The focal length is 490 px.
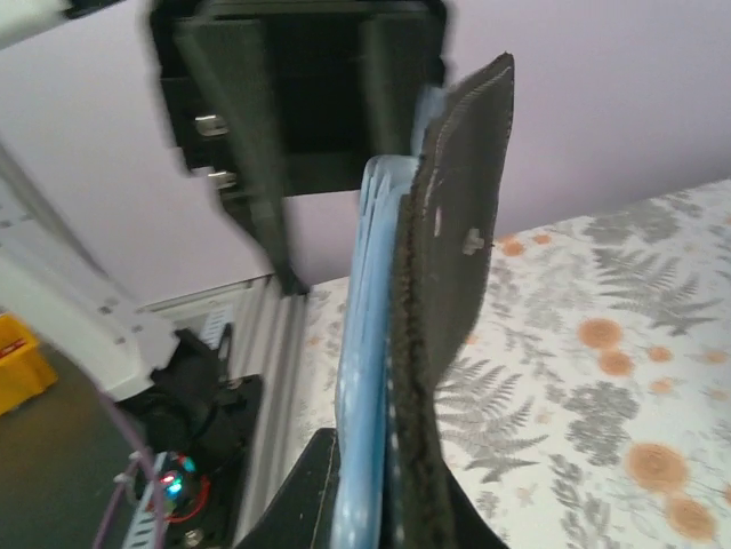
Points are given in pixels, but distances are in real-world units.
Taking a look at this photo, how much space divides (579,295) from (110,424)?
58.4 centimetres

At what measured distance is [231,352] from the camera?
0.64 metres

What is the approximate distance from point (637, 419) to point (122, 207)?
0.68 m

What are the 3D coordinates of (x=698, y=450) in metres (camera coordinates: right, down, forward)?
(0.261, 0.137, 0.378)

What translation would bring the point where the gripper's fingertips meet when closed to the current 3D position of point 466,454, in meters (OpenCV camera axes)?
(0.088, 0.126, 0.341)

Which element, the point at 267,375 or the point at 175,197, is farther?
the point at 175,197

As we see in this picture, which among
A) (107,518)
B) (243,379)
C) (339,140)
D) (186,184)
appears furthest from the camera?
(186,184)

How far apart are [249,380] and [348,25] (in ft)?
1.64

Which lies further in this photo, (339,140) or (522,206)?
(522,206)

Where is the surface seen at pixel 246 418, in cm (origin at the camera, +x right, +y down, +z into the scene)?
(-13.2, 15.8, 53.9)

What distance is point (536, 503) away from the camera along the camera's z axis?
15.20 inches

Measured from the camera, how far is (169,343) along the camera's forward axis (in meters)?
0.42

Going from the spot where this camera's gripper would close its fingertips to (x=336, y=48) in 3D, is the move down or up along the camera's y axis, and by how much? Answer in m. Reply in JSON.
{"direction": "up", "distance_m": 0.106}

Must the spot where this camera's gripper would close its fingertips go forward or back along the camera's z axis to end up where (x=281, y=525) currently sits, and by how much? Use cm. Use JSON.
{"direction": "back", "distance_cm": 3.6}

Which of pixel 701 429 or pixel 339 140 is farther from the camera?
pixel 701 429

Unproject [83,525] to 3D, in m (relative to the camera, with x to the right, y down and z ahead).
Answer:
(-0.291, 0.259, 0.500)

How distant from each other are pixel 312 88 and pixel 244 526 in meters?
0.42

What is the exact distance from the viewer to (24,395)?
2.253 feet

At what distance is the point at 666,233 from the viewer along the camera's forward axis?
0.57 m

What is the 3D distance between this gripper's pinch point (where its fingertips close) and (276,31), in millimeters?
124

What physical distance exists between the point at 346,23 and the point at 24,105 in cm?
63.6

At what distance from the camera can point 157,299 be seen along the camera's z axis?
0.80 metres

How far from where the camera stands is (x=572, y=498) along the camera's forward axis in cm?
38.1

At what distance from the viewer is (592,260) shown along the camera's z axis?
57.6 cm

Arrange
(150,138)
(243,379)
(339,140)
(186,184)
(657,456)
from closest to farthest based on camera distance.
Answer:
(339,140) → (657,456) → (243,379) → (150,138) → (186,184)

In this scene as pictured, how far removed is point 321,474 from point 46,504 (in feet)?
2.05

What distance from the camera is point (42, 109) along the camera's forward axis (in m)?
0.61
